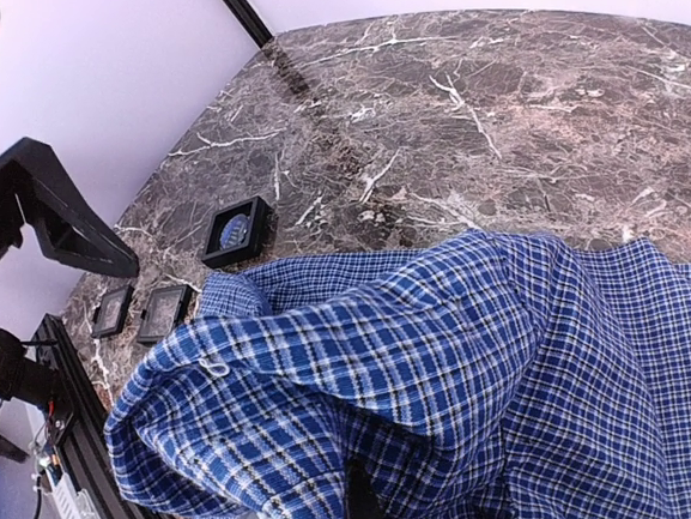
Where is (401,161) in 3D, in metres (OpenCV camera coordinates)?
(0.055, -0.096, 0.392)

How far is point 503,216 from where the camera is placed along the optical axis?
0.308 metres

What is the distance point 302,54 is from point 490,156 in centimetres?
44.6

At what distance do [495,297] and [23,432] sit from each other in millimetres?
719

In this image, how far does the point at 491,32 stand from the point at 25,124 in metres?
0.726

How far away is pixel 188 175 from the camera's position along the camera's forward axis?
594mm

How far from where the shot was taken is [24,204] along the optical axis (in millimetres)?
164

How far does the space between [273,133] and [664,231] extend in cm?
47.0

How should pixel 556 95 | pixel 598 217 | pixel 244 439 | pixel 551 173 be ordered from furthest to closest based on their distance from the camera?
pixel 556 95, pixel 551 173, pixel 598 217, pixel 244 439

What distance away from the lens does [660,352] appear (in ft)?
0.614

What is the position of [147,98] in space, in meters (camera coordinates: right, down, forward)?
(-0.371, -0.305, 0.673)

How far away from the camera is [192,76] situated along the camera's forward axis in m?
0.726

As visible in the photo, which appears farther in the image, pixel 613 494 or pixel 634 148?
pixel 634 148

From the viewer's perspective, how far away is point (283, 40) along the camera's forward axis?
0.735m

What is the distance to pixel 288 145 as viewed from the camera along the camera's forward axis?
50.1 centimetres

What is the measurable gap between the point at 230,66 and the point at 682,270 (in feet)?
2.780

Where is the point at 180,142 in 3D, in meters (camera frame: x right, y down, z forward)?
(-0.303, -0.217, 0.692)

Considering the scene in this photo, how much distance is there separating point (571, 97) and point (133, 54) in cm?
71.2

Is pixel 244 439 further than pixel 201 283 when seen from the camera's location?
No

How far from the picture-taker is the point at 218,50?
0.753m

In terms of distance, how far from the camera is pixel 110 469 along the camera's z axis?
35.4 cm

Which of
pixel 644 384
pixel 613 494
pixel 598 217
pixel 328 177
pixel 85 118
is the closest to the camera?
pixel 613 494
